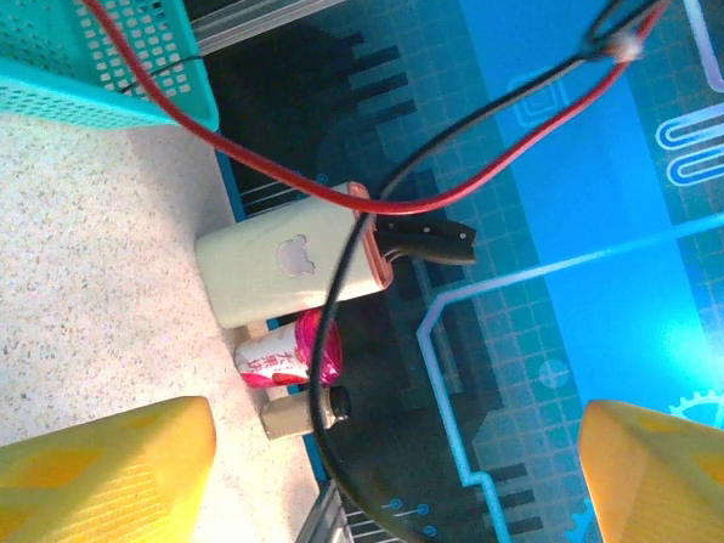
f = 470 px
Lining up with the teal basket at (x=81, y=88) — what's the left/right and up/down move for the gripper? 193 mm to the left, 31 mm up
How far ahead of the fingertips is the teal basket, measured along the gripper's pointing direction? 229 mm
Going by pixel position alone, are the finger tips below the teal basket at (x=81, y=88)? yes
